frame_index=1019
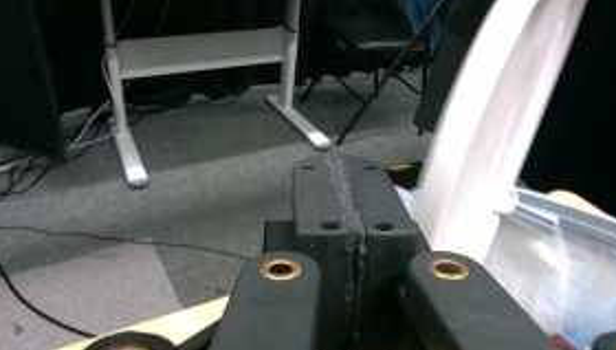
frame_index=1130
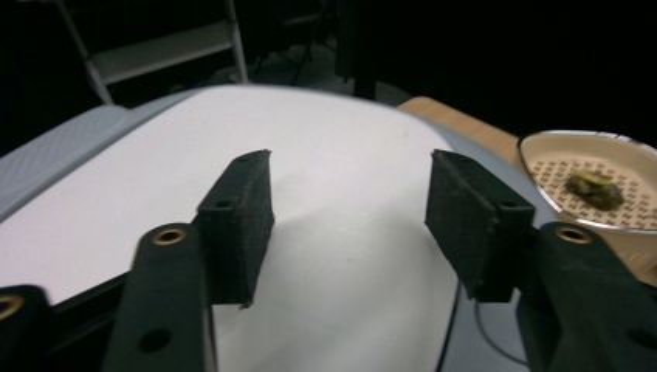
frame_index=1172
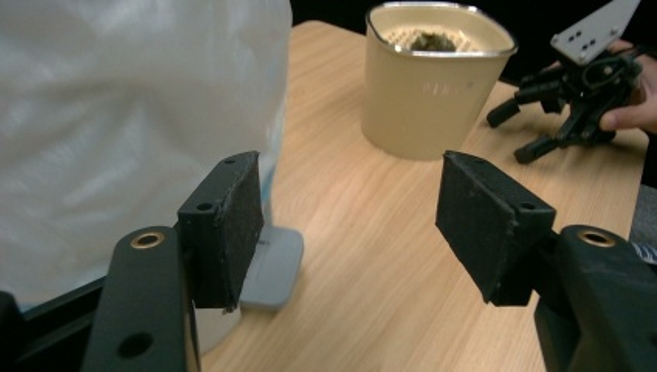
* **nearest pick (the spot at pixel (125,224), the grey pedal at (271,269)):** The spot at pixel (125,224)
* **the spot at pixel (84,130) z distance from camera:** 0.09 meters
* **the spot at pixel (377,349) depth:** 0.25 meters
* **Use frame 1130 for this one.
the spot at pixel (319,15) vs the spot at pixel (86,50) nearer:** The spot at pixel (86,50)
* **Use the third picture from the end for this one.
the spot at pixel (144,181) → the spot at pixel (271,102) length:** 0.84 meters
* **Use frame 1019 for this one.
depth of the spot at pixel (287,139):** 2.13 meters
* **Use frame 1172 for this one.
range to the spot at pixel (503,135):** 0.44 meters
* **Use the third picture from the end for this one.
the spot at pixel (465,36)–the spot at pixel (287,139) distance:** 0.86 meters
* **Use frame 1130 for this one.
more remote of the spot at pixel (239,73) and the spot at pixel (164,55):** The spot at pixel (239,73)
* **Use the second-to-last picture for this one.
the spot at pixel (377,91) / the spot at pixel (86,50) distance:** 1.40 meters
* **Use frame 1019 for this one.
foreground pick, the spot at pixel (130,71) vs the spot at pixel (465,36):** The spot at pixel (465,36)
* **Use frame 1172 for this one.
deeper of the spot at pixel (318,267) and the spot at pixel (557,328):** The spot at pixel (318,267)
